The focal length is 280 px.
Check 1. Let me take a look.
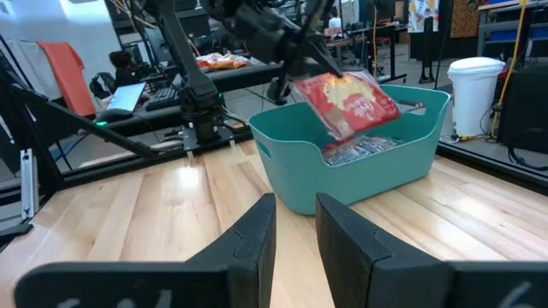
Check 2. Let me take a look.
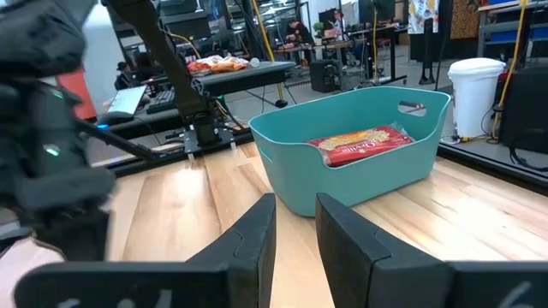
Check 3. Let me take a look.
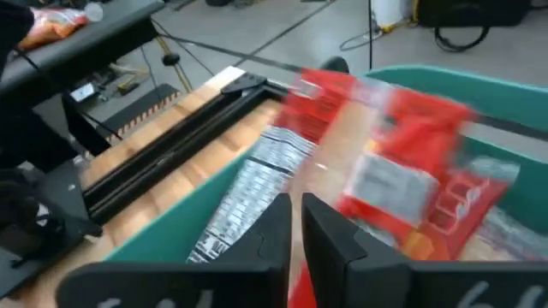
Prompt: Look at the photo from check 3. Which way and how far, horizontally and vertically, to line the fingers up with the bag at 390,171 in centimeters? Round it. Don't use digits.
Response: Right five centimetres, then up zero centimetres.

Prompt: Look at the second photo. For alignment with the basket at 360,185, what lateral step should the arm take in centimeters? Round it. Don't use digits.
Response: Right ten centimetres.

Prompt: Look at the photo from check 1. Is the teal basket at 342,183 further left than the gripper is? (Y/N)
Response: N.

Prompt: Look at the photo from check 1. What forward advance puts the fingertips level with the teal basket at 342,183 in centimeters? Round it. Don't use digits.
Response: Twenty-two centimetres.

